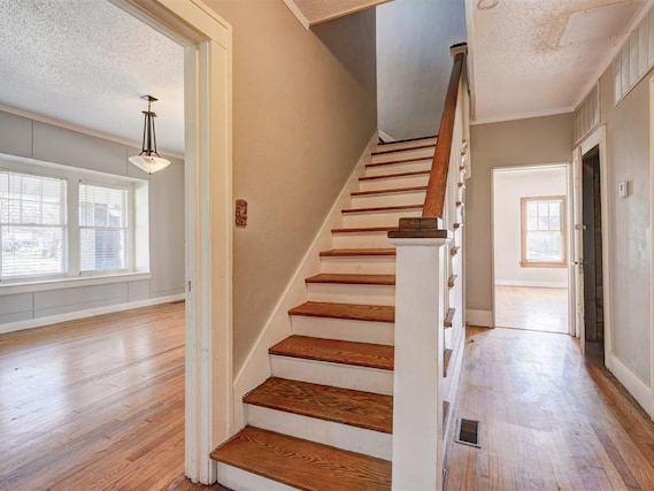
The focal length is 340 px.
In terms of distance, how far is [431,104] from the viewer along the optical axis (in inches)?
192

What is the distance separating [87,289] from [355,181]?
14.0 feet

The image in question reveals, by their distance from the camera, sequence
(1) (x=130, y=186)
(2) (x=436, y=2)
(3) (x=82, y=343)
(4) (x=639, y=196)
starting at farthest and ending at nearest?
(1) (x=130, y=186), (2) (x=436, y=2), (3) (x=82, y=343), (4) (x=639, y=196)

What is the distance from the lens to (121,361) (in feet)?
10.3

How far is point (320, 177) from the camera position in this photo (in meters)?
2.62

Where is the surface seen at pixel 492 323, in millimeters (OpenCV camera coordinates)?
(2027, 955, 4077)

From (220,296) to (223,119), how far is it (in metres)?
0.81

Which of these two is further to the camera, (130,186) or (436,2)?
(130,186)

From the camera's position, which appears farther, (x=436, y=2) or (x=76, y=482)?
(x=436, y=2)

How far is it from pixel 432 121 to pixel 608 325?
337 centimetres

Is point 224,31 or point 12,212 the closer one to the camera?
point 224,31

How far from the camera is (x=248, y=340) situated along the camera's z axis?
1.79m

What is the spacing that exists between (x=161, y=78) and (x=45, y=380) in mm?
2812

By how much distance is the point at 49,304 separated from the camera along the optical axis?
4603mm

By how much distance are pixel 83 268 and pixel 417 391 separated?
18.0ft

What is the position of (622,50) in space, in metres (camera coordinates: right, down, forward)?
(2.16, -1.43, 2.40)

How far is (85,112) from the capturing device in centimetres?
419

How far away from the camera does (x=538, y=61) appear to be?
2.77 m

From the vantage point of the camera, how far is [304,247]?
2.37 m

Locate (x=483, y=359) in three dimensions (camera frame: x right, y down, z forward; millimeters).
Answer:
(1419, 1030, 3025)

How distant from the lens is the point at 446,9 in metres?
4.73

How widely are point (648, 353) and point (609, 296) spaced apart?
77 cm

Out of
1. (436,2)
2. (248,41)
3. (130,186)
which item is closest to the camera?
(248,41)
